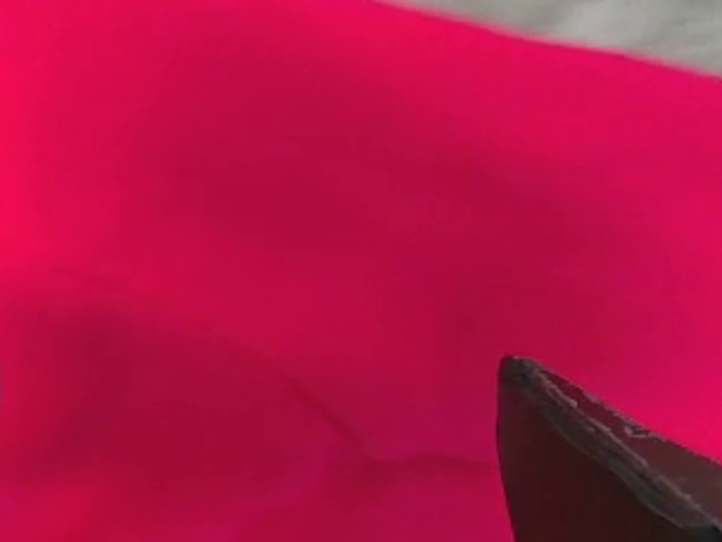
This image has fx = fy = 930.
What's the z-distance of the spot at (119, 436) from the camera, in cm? Depth: 20.0 centimetres.
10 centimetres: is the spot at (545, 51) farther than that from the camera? yes
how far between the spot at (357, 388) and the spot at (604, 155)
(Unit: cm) Approximately 7.6 centimetres.
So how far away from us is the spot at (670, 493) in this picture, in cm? Estimated at 9.3 centimetres.
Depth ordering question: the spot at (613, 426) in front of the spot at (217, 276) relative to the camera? yes
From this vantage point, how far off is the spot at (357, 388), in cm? 21.2 centimetres.
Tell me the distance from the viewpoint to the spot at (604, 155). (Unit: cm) 21.3 centimetres.
